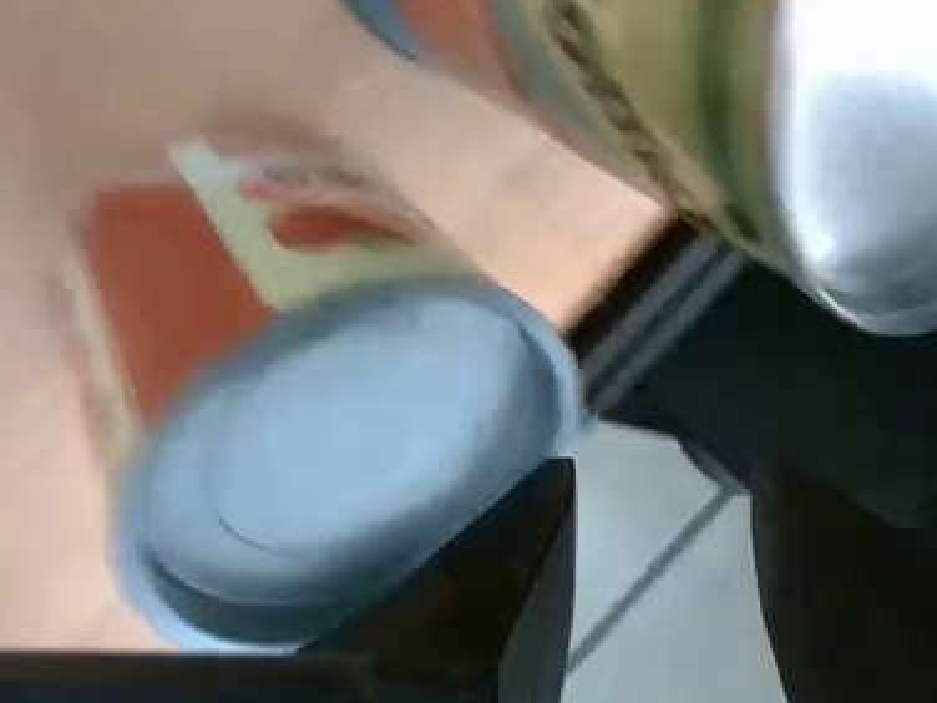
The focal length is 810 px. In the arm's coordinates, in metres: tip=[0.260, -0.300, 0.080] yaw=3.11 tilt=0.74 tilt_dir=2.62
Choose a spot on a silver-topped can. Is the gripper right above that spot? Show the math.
Silver-topped can: at (905, 93)
Where the gripper would land: (573, 415)
Offset right in the image ≈ 0.008 m
Offset up in the image ≈ 0.057 m
Image right, in the arm's axes = (cos(yaw), sin(yaw)) = (cos(3.11), sin(3.11)) = (-1.000, 0.032)
Image up, in the arm's axes = (-sin(yaw), cos(yaw)) = (-0.032, -1.000)
Move = offset right × image right + offset up × image up = 0.008 × (-1.000, 0.032) + 0.057 × (-0.032, -1.000) = (-0.010, -0.057) m
New position = tip + move = (0.260, -0.300) + (-0.010, -0.057) = (0.250, -0.357) m
Distance to move = √((-0.010)² + (-0.057)²) = 0.058 m
Lined up (within 0.02 m)? 0.058 ≥ 0.02, so no
